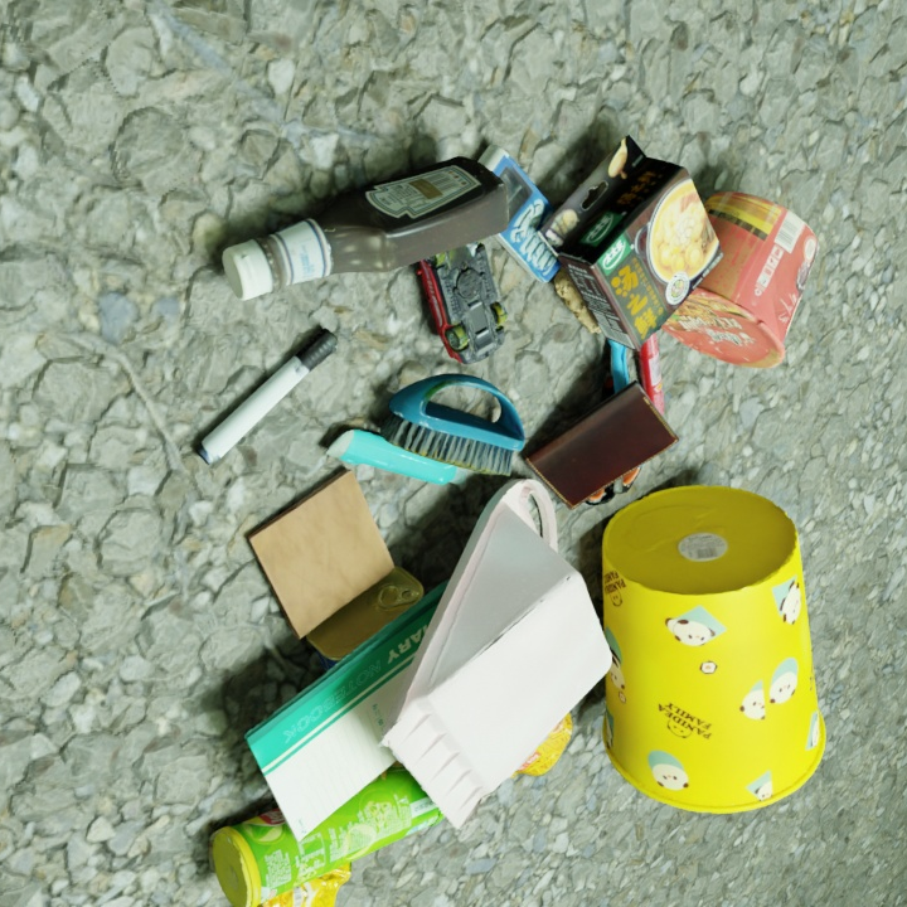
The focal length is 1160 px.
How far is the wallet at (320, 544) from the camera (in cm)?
92.3
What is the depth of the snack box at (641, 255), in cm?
91.9
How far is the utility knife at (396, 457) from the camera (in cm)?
94.0
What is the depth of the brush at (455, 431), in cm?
92.9
